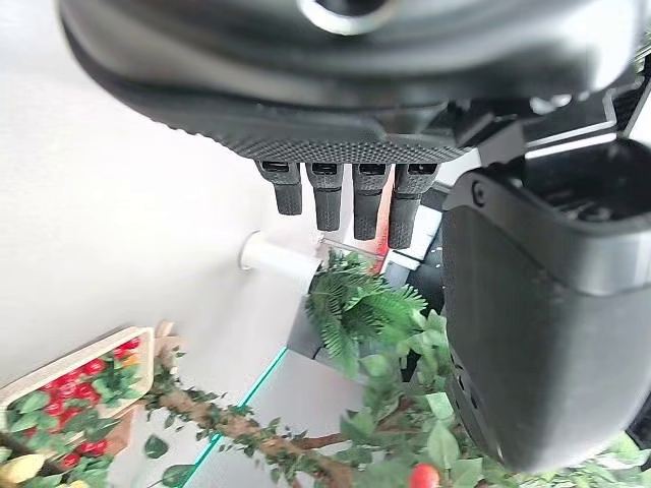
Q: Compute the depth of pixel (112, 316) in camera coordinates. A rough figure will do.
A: about 107 cm
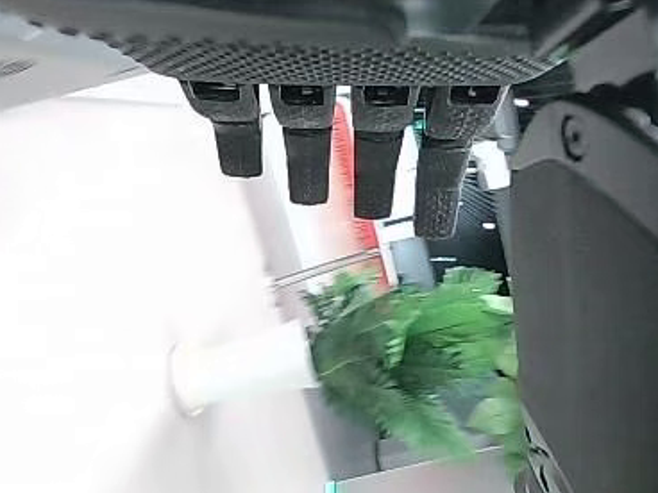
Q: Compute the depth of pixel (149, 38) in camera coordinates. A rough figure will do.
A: about 6 cm
